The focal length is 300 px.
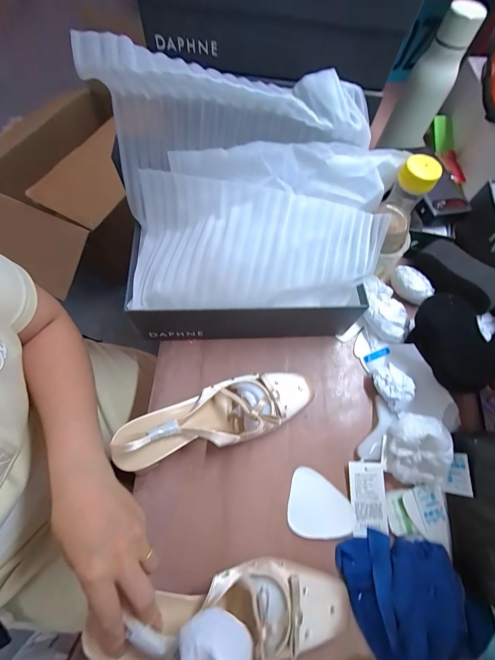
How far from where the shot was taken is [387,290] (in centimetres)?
45.3

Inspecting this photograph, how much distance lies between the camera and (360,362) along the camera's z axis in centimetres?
43.4

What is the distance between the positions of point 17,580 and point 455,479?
540mm

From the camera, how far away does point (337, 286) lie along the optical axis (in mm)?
359

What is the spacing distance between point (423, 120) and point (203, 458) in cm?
69.9

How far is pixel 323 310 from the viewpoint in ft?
1.217

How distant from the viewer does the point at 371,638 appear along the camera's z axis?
1.000ft

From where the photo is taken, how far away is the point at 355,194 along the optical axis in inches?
12.88

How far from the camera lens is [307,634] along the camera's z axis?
0.921 ft

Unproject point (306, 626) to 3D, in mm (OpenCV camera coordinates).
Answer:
(57, 285, 284)

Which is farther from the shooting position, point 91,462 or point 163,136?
point 163,136

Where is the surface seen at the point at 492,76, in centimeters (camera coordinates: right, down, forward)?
(48.8, -50.5, 58.7)

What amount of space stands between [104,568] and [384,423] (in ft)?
1.111

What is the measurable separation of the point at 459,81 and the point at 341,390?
69.2 cm

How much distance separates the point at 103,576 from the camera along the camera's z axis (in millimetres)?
232

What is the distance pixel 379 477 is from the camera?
14.40 inches

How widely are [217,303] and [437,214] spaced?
1.246ft

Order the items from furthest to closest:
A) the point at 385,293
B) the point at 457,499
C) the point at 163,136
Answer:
the point at 457,499 > the point at 385,293 > the point at 163,136

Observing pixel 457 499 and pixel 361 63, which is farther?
pixel 457 499

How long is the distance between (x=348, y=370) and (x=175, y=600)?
328mm

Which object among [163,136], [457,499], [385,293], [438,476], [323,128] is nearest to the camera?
[323,128]

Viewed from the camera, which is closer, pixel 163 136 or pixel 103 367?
pixel 163 136

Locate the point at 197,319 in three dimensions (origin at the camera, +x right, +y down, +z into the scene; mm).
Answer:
(-61, -13, 366)
